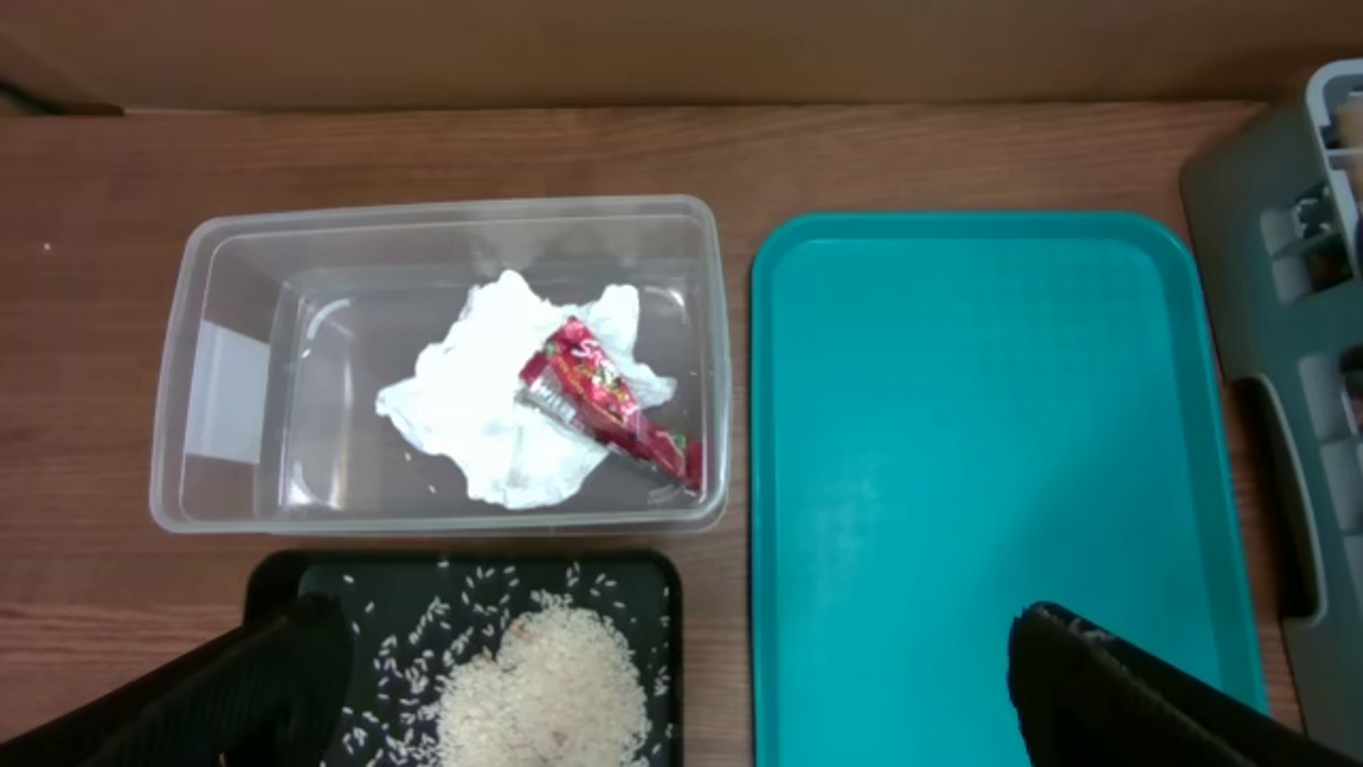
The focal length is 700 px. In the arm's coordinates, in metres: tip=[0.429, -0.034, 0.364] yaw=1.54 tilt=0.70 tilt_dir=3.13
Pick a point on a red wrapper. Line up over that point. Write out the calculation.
Red wrapper: at (576, 390)
Where the gripper would land: (690, 571)
Gap right in the image ≈ -0.071 m
Gap up in the image ≈ 0.109 m
Image right, in the arm's axes = (cos(yaw), sin(yaw)) = (cos(1.54), sin(1.54)) = (0.031, 1.000)
Image up, in the arm's axes = (-sin(yaw), cos(yaw)) = (-1.000, 0.031)
Move = gap right * image right + gap up * image up = -0.071 * (0.031, 1.000) + 0.109 * (-1.000, 0.031) = (-0.111, -0.068) m
Target = tip + move = (0.429, -0.034) + (-0.111, -0.068) = (0.318, -0.102) m
Length of the move = sqrt((-0.111)^2 + (-0.068)^2) = 0.130 m
Lined up before moving (within 0.02 m)? 0.130 >= 0.02, so no
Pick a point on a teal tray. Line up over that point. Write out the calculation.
Teal tray: at (991, 471)
Where the gripper would land: (690, 571)
Gap right in the image ≈ 0.200 m
Gap up in the image ≈ 0.066 m
Image right, in the arm's axes = (cos(yaw), sin(yaw)) = (cos(1.54), sin(1.54)) = (0.031, 1.000)
Image up, in the arm's axes = (-sin(yaw), cos(yaw)) = (-1.000, 0.031)
Move = gap right * image right + gap up * image up = 0.200 * (0.031, 1.000) + 0.066 * (-1.000, 0.031) = (-0.060, 0.202) m
Target = tip + move = (0.429, -0.034) + (-0.060, 0.202) = (0.369, 0.168) m
Length of the move = sqrt((-0.060)^2 + 0.202^2) = 0.211 m
Lined up before moving (within 0.02 m)? 0.211 >= 0.02, so no
